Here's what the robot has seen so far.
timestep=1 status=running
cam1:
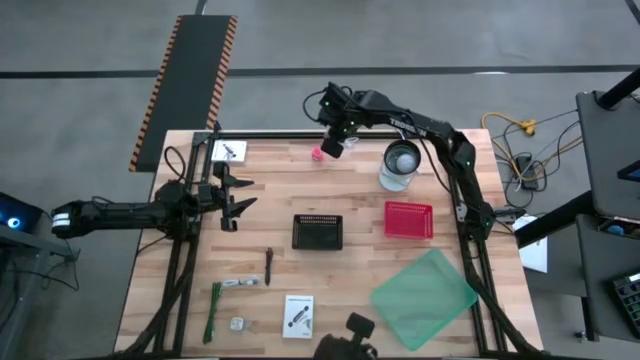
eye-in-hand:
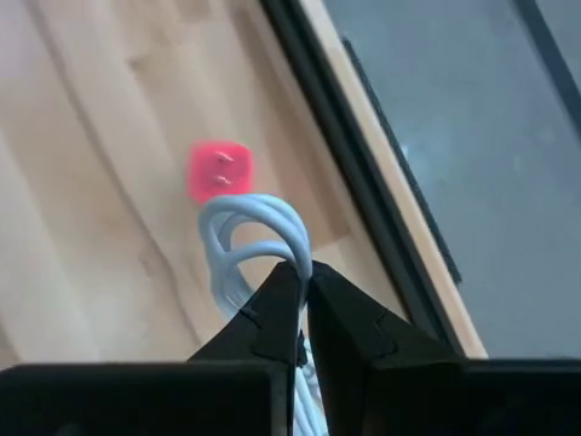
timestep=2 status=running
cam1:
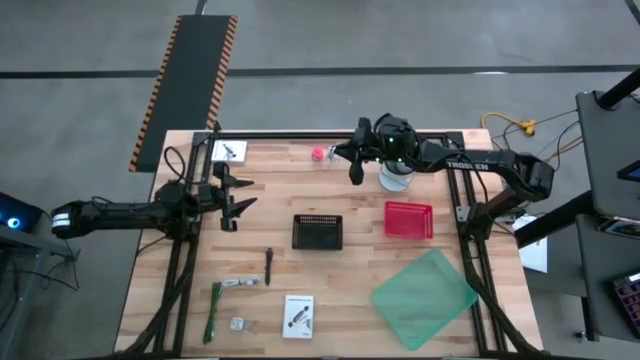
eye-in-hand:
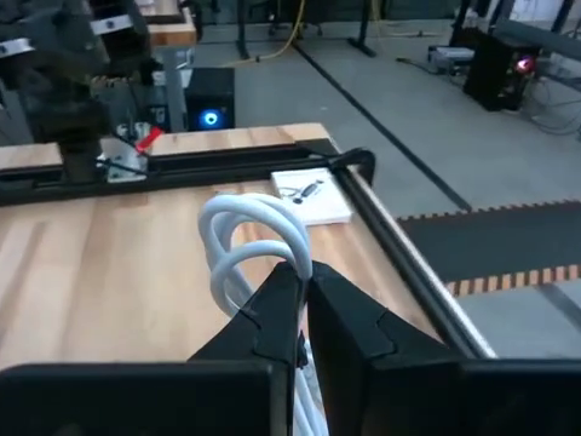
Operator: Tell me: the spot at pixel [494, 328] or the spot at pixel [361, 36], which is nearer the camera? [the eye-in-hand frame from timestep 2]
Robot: the spot at pixel [494, 328]
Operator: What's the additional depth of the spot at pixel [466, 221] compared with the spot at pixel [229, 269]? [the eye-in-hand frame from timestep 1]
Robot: about 1.111 m
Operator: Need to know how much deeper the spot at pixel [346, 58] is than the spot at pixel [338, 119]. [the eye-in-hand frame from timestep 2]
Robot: about 1.191 m
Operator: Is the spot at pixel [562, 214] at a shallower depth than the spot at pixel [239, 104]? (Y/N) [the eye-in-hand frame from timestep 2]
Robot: Y
